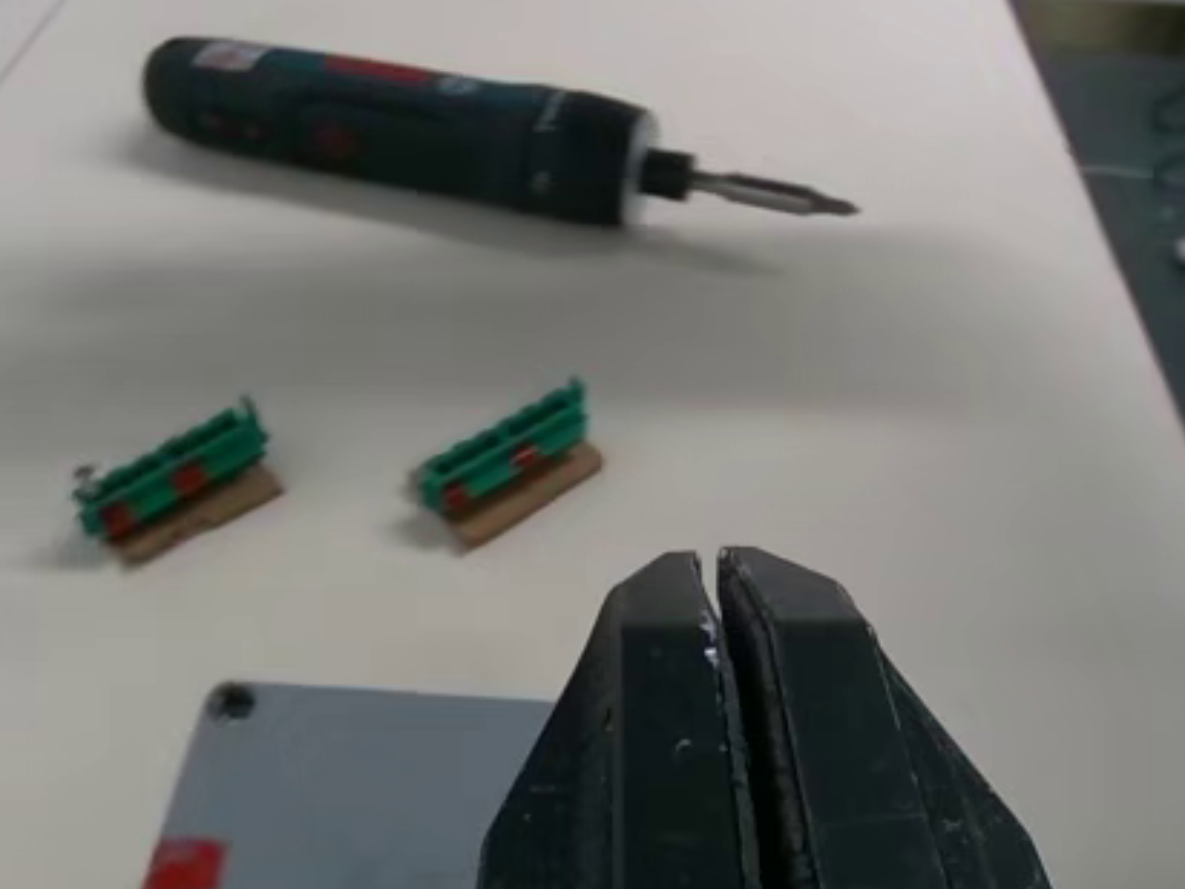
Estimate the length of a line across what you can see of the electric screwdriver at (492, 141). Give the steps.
Actual span ≈ 23.8 cm
Opposite edges: (145, 84), (846, 201)
Span in pixels = √((846 − 145)² + (201 − 84)²) = 711 px
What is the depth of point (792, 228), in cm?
37.4
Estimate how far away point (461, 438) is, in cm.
30.6
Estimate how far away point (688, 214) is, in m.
0.379
